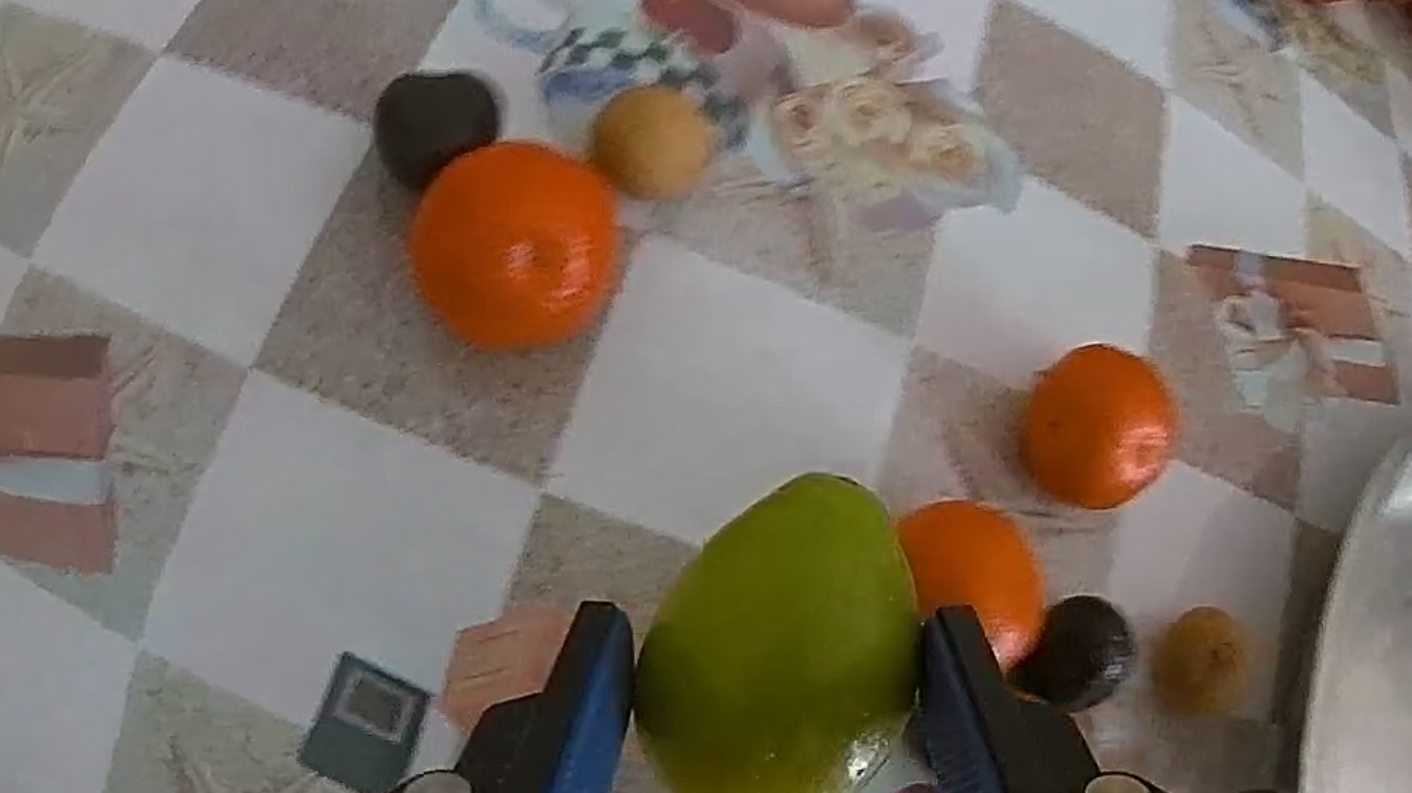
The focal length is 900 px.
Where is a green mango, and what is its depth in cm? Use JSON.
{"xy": [783, 651], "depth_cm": 10.8}
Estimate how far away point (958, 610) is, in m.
0.114
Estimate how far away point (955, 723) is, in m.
0.098
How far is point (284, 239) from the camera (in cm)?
17.1
